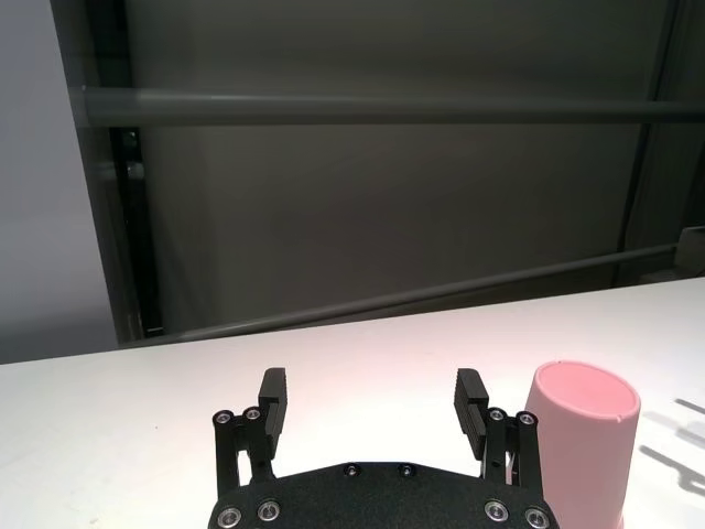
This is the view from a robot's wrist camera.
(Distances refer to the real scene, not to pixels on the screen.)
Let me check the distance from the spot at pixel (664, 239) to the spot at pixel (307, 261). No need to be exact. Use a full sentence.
The spot at pixel (664, 239) and the spot at pixel (307, 261) are 48 inches apart.
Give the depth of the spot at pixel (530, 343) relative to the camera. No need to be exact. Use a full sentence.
From the lens, the spot at pixel (530, 343) is about 17 inches away.
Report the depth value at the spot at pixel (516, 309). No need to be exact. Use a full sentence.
The distance from the camera to the spot at pixel (516, 309) is 20 inches.
